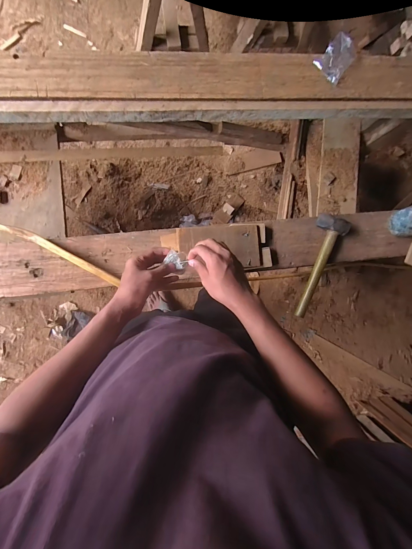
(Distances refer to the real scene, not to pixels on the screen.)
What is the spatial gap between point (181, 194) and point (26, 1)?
1143 mm

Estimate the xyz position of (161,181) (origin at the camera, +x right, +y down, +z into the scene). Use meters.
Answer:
(-0.233, -0.494, 1.372)

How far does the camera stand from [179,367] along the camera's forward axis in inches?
12.70

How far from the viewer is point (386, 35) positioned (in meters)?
1.23

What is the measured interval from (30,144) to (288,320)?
4.613 feet

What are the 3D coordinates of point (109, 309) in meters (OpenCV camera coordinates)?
(-0.165, 0.060, 0.446)

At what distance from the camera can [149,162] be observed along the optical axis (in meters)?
1.37

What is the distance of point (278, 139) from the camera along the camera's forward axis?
949mm

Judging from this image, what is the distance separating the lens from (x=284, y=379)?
0.40m

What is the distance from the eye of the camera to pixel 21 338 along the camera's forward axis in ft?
4.28

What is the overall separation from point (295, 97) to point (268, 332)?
2.230 feet

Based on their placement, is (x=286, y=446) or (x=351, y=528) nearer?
(x=351, y=528)

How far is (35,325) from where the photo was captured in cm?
131.0

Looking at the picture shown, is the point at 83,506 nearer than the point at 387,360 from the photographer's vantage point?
Yes

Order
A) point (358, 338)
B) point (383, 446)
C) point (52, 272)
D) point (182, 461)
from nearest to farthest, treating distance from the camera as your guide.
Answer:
1. point (182, 461)
2. point (383, 446)
3. point (52, 272)
4. point (358, 338)

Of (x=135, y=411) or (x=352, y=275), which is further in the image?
(x=352, y=275)

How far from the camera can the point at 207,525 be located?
164 millimetres

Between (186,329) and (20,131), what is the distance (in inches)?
38.96

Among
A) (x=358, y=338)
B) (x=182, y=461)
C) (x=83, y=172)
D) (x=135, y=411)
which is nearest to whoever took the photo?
(x=182, y=461)

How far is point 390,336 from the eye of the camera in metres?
1.50

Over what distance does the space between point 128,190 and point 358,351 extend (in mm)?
1574

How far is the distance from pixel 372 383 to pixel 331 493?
167.0 centimetres

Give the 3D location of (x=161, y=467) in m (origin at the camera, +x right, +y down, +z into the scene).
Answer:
(-0.034, 0.150, 0.202)
